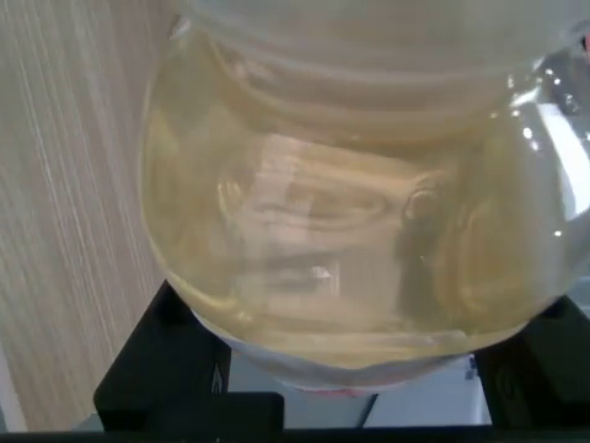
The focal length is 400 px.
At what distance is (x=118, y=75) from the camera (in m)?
0.416

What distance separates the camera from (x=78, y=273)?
1.158 ft

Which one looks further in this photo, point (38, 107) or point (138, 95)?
point (138, 95)

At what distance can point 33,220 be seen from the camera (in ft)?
1.070

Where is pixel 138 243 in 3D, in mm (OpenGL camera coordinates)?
(-158, -21, -406)

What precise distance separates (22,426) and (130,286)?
0.454ft

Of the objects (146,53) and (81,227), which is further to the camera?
(146,53)

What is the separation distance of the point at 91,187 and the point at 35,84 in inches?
3.80

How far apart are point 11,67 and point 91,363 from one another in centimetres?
25.7

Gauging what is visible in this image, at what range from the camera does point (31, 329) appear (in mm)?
314

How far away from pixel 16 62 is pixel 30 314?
8.07 inches

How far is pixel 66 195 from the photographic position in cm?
35.2

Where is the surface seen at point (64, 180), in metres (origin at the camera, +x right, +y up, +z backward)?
(-0.202, 0.036, -0.352)

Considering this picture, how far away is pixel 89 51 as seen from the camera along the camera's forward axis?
0.390 meters

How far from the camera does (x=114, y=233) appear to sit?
390 millimetres

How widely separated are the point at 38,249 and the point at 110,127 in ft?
0.456

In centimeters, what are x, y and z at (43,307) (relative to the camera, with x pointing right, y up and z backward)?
(-20.2, -6.9, -32.4)

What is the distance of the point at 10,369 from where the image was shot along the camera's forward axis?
0.300m

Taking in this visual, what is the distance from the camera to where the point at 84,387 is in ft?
1.137

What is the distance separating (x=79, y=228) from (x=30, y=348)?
0.105 meters

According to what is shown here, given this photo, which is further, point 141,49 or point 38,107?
point 141,49
